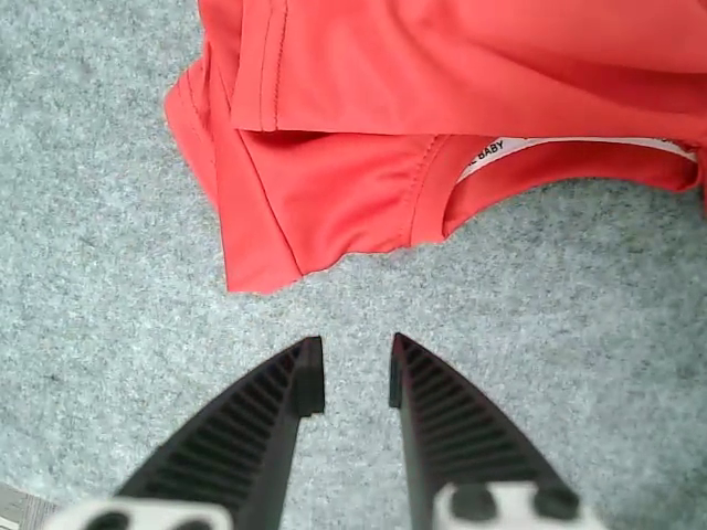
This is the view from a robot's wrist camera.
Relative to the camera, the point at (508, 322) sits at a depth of 24.2 centimeters.
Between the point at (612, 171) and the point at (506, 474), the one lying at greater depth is the point at (612, 171).
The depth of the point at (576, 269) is 23.4 centimeters.
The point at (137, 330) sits 26.7 centimeters from the camera.
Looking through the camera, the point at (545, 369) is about 24.4 centimeters away.
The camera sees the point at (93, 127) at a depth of 24.9 centimeters.
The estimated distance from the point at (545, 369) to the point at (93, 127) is 25.3 centimeters.
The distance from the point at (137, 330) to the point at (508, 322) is 19.2 centimeters.
